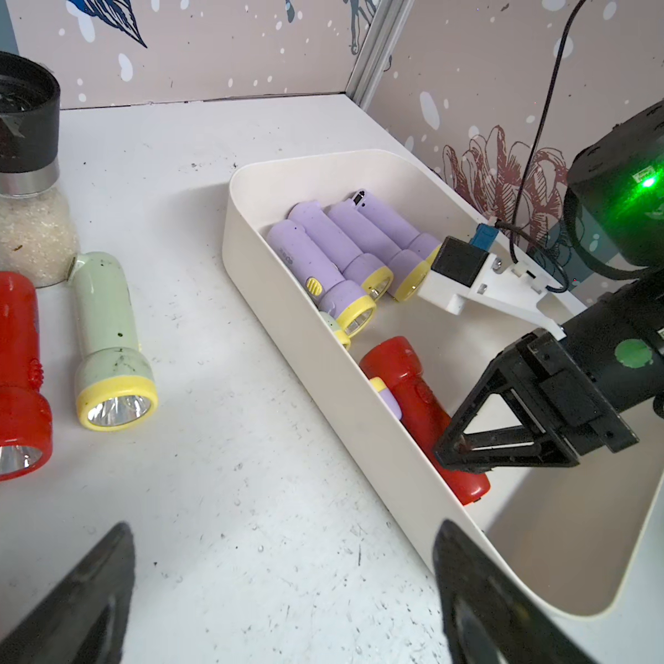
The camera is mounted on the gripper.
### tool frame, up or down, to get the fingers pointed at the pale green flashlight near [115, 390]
Down.

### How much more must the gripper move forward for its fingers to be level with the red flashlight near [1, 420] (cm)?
Around 8.5 cm.

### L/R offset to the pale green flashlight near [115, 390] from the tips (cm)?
Left 9.4 cm.

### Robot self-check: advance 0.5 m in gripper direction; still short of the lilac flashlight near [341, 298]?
No.

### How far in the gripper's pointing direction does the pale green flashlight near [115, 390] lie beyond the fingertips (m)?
Around 0.111 m.

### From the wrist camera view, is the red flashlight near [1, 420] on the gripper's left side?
Yes.

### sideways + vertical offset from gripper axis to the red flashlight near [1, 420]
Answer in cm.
Left 14.1 cm, down 3.8 cm.

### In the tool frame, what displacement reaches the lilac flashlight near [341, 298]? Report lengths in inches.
Right 2.0 in, down 1.4 in, forward 8.9 in.

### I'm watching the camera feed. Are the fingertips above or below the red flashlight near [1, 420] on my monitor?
Below.

